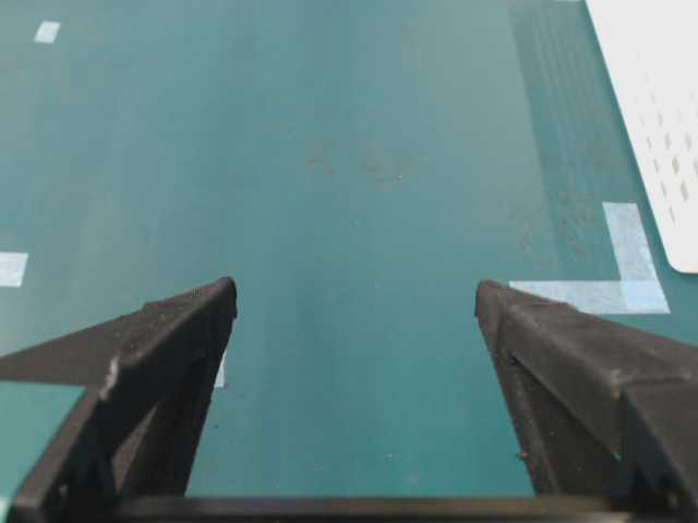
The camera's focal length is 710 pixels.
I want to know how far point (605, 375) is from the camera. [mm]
It's 95 mm away.

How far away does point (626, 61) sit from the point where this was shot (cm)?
40.8 cm or so.

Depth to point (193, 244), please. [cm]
That's 33.6 cm.

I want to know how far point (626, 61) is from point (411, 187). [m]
Just about 0.157 m.

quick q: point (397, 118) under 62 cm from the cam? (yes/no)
yes

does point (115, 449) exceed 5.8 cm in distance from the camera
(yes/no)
yes

